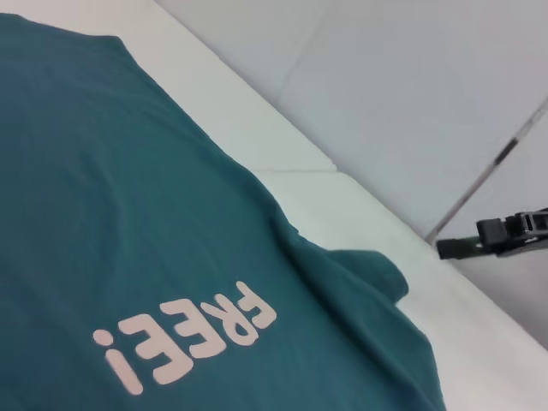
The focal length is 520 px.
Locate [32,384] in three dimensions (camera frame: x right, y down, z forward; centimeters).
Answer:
(-12.5, 9.4, 28.1)

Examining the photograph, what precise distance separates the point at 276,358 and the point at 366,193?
0.504 meters

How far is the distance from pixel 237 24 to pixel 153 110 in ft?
1.360

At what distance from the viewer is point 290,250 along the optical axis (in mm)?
529

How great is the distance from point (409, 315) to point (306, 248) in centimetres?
16.1

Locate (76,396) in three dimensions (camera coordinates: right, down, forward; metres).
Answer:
(-0.105, 0.103, 0.290)

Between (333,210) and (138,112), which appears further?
(333,210)

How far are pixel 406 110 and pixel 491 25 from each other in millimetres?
165

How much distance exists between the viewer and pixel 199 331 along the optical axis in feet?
1.257

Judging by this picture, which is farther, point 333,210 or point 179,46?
point 179,46

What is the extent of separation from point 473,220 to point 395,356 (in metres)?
0.397

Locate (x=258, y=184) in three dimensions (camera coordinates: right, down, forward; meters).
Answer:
(-0.011, -0.028, 0.603)

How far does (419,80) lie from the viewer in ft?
2.655

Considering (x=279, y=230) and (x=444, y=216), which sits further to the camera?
(x=444, y=216)

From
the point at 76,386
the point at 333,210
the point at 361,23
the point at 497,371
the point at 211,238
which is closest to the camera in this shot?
the point at 76,386

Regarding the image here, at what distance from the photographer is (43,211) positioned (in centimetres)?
39.3

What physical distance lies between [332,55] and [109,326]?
26.48 inches

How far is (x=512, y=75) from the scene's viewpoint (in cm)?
74.1

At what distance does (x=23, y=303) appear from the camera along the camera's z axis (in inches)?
12.53

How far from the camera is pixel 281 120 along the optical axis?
921 mm

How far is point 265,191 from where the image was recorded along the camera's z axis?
596mm

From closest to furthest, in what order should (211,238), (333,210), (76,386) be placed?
(76,386)
(211,238)
(333,210)

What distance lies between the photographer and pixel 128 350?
1.093 feet
